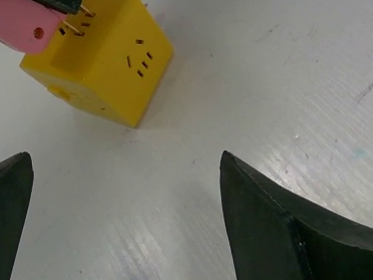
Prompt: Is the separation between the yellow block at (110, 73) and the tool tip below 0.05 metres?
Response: no

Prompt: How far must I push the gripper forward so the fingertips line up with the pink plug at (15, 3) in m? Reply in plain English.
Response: Only counting the approach direction, the pink plug at (15, 3) is forward of the fingertip plane by 0.077 metres.

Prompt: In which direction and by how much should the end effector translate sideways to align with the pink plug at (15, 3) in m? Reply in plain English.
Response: Relative to the jaws, the side-to-side position of the pink plug at (15, 3) is 0.053 metres left.

